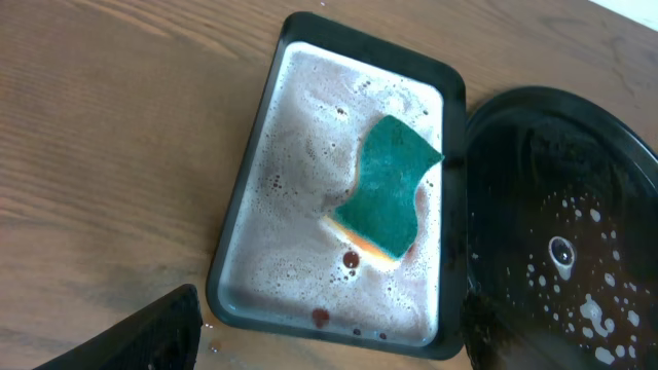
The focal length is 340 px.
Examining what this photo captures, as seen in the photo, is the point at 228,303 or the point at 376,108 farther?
the point at 376,108

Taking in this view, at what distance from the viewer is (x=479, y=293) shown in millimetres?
294

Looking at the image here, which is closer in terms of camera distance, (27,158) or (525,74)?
(27,158)

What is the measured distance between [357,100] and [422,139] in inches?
2.90

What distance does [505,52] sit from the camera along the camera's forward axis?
437 millimetres

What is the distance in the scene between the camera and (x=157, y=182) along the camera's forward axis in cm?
25.0

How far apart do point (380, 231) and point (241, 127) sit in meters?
0.15

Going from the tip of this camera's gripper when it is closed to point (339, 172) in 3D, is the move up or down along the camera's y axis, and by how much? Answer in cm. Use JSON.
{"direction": "up", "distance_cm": 4.6}

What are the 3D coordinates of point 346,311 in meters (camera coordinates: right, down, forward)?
(0.011, 0.094, 0.249)

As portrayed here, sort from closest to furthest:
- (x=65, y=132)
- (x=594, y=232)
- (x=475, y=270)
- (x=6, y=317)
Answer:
(x=6, y=317) < (x=65, y=132) < (x=475, y=270) < (x=594, y=232)

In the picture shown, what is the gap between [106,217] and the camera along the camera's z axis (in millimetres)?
232

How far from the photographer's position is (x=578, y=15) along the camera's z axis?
0.53m

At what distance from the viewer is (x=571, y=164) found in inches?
15.37

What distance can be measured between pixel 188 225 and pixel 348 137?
0.15 metres

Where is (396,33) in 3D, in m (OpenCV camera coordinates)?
(0.075, -0.178, 0.388)

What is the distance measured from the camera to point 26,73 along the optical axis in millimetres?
248

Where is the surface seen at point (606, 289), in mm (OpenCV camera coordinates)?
(281, 106, 339)

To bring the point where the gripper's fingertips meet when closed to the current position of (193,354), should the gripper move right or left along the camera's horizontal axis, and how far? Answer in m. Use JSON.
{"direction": "left", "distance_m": 0.038}

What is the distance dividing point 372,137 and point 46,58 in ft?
0.87

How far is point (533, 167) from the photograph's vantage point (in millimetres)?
371

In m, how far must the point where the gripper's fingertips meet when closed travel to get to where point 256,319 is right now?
0.15

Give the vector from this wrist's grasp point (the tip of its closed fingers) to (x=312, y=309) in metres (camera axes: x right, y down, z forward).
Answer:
(-0.013, 0.056, 0.147)

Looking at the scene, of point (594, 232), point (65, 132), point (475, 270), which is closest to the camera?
point (65, 132)

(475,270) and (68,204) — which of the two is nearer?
(68,204)

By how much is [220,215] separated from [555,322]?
1.037 ft

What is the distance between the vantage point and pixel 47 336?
20.1cm

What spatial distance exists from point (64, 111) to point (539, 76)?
20.59 inches
